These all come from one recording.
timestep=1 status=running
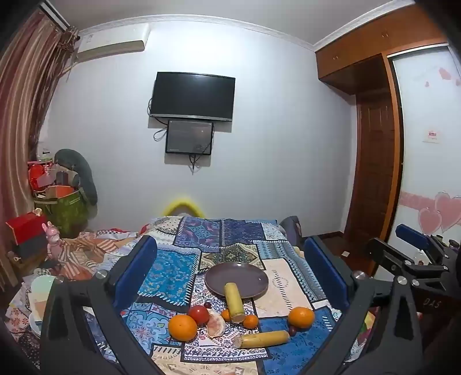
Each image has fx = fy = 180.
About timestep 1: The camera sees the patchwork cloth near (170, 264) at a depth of 1.7ft.
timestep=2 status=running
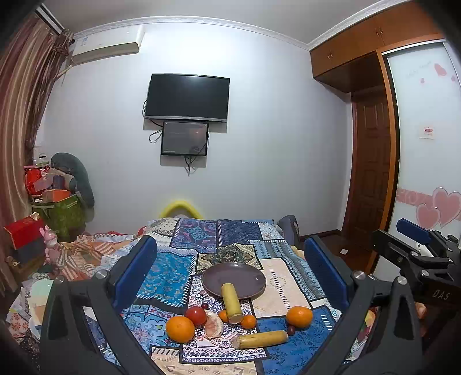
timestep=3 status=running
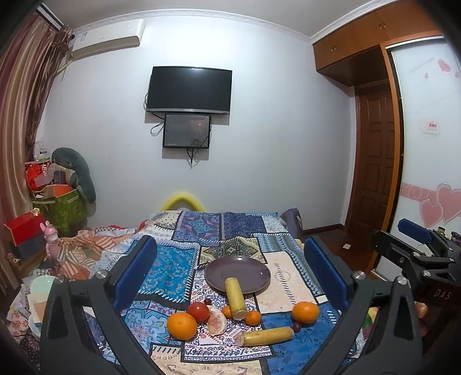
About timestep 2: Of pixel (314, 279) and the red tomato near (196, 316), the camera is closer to the red tomato near (196, 316).
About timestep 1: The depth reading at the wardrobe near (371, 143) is 5.3ft.
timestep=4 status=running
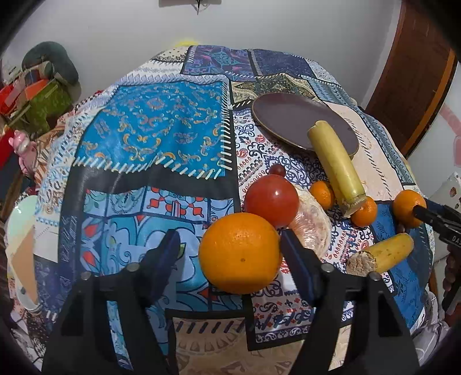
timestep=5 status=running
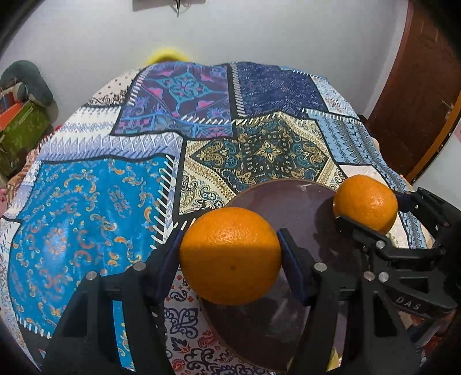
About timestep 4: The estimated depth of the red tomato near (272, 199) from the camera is 0.5ft.
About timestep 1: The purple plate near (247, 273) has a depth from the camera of 1.7ft.
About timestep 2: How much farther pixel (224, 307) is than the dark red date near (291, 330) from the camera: 0.3ft.
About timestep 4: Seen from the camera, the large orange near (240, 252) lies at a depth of 0.4ft.
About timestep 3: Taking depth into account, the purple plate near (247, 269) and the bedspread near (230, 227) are 1.0ft apart.
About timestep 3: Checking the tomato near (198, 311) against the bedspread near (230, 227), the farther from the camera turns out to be the bedspread.
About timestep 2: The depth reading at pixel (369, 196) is 5.4ft.
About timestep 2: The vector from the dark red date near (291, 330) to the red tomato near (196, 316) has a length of 0.7ft.
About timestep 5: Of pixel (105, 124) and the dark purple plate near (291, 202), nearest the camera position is the dark purple plate near (291, 202).
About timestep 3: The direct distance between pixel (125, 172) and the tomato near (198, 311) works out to 4.7ft.
